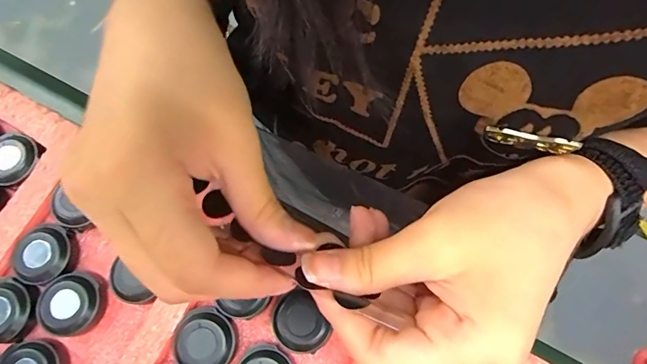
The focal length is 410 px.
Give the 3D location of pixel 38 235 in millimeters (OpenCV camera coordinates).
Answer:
(-145, 27, 208)

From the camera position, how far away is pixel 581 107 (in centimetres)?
14.2

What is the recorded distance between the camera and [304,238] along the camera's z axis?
0.494ft

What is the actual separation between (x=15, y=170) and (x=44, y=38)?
122.6cm

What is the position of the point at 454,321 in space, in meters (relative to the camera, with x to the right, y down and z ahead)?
(0.041, 0.044, 0.128)

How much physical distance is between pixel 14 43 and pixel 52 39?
0.093 m

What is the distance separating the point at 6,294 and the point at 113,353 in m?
0.059

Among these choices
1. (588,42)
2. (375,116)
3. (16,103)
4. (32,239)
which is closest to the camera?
(588,42)

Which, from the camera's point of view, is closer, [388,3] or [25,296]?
[388,3]

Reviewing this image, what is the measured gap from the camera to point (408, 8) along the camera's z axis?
145mm

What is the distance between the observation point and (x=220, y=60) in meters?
0.148

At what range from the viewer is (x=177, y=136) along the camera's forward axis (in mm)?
119

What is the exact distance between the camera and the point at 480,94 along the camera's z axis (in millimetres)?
153

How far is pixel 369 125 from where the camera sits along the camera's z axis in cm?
19.4

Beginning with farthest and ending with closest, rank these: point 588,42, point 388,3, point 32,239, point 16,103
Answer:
1. point 16,103
2. point 32,239
3. point 388,3
4. point 588,42

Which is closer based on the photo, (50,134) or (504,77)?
(504,77)

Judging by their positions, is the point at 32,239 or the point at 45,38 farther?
the point at 45,38

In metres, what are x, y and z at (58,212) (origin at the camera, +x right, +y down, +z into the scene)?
(-0.138, 0.016, 0.213)

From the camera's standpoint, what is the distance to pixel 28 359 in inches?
7.53

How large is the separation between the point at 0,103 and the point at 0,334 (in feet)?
0.412

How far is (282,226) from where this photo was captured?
0.149m

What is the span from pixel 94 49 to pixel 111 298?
4.268ft

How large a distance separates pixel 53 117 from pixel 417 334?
8.74 inches
